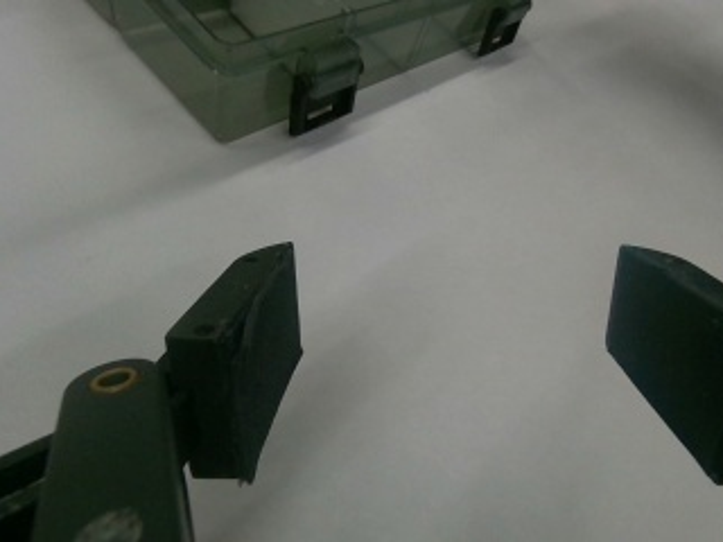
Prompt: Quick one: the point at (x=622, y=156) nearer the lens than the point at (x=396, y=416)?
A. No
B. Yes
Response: A. No

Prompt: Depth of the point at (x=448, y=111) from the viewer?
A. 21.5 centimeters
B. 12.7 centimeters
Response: A. 21.5 centimeters

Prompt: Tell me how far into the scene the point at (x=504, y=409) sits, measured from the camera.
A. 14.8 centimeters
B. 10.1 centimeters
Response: A. 14.8 centimeters

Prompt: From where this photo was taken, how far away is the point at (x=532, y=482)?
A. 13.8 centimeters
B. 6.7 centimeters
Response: A. 13.8 centimeters

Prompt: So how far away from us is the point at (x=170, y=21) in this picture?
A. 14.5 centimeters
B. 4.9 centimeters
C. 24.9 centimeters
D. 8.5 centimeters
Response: A. 14.5 centimeters

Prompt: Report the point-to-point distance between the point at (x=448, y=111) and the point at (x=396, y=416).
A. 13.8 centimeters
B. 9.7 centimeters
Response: A. 13.8 centimeters

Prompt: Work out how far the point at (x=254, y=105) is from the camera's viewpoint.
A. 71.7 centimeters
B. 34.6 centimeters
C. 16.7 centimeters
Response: C. 16.7 centimeters

